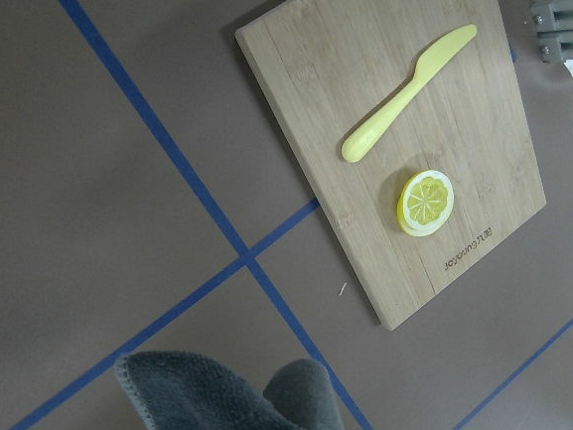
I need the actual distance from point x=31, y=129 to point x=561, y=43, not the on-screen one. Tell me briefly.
Roughly 19 inches.
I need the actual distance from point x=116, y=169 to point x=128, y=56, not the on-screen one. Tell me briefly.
Roughly 3 inches.
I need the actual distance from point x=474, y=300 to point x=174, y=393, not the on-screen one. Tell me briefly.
Roughly 18 inches.
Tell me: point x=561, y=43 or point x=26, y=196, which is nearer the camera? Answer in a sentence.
Point x=26, y=196 is nearer.
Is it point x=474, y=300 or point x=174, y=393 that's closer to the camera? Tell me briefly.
Looks like point x=174, y=393.
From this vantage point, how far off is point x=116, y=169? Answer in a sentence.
Its depth is about 13 inches.
